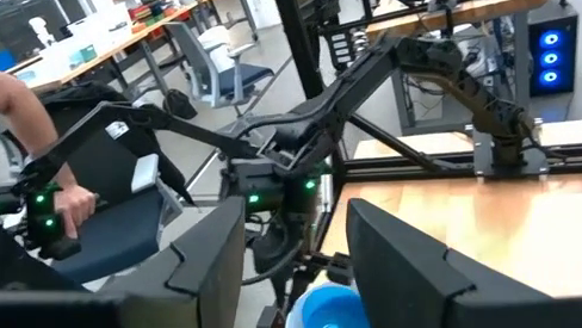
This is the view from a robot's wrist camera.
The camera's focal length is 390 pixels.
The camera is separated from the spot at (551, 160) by 30.8 in.
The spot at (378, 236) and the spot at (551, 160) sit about 33.6 in from each other.
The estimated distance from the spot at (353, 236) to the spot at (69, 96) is 72.2 in.
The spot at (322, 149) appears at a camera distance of 19.2 in.
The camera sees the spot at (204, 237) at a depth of 3.1 in.
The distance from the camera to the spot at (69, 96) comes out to 63.5 in.
